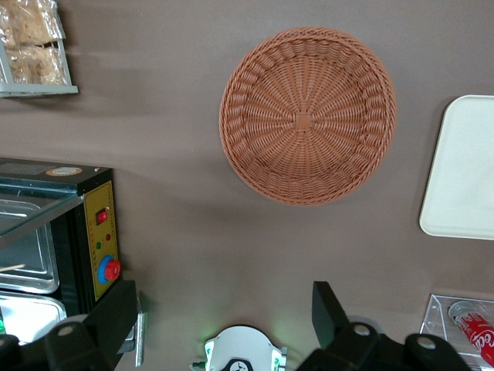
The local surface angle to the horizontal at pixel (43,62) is 10 degrees.
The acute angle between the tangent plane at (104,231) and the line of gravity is 2 degrees.
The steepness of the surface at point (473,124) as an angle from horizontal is 0 degrees.
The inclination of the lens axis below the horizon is 71 degrees.
